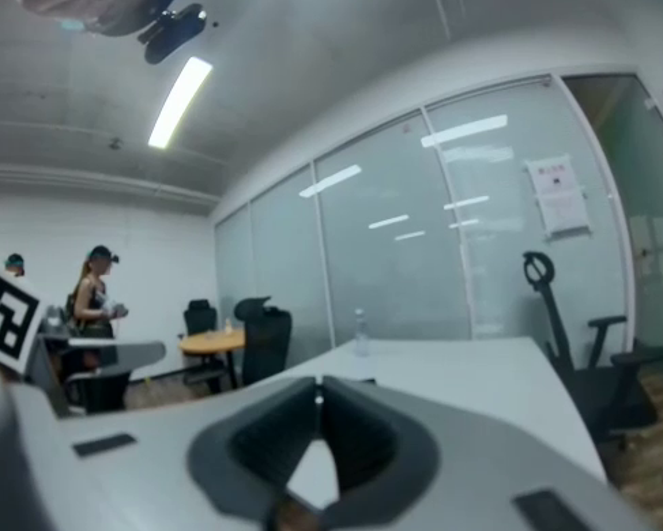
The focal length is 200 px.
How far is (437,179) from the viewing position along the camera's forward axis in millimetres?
1277

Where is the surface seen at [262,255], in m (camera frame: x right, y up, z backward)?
(-0.822, 0.127, -2.334)

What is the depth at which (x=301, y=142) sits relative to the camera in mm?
2064

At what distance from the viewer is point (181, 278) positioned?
107.95 inches

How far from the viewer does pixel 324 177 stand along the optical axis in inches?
72.57

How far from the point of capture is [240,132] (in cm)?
254.5

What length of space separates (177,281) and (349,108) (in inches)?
128.27

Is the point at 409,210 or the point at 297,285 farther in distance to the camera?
the point at 297,285

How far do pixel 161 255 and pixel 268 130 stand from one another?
2.440 metres

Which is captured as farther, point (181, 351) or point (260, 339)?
point (181, 351)

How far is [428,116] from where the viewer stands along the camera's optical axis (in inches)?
51.04

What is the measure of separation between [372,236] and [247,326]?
112.3cm

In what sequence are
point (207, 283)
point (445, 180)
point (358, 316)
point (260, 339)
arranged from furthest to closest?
point (207, 283) > point (445, 180) > point (260, 339) > point (358, 316)

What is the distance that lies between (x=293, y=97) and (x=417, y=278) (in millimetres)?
2527

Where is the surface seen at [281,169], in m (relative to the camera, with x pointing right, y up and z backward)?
(-0.576, 1.127, -2.228)

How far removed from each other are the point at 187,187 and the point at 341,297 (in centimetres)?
323.5

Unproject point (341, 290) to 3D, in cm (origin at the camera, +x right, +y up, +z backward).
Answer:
(8.1, -21.0, -169.0)

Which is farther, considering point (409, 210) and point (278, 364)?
point (409, 210)

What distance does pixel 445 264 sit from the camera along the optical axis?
123.9 cm

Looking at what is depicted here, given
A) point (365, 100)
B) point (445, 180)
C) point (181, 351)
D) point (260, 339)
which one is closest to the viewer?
point (260, 339)

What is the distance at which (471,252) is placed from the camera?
1.148 m

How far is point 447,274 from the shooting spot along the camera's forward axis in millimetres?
1231

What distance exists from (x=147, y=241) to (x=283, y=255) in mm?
2334
